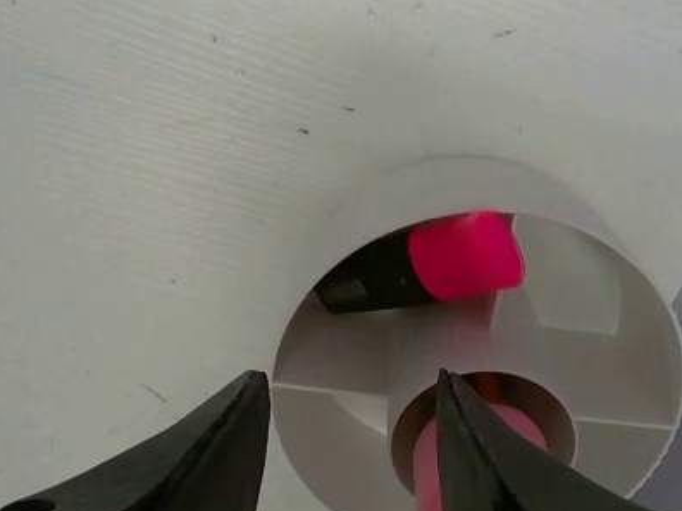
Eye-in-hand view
<question>So how far away from us is the spot at (x=486, y=498) in this picture?</question>
<answer>approximately 3.2 inches</answer>
<question>camera to the spot at (x=448, y=147) longer than camera to the spot at (x=424, y=375)? Yes or no?</question>
<answer>yes</answer>
<question>Which is at a greater distance from the camera, the spot at (x=321, y=424) or the spot at (x=49, y=245)?</question>
<answer>the spot at (x=49, y=245)</answer>
<question>From where this photo was taken, how far away is the spot at (x=591, y=351)?</question>
<answer>approximately 11.2 inches</answer>
<question>How far back from the lens is the spot at (x=99, y=427)?</question>
<answer>approximately 14.5 inches</answer>
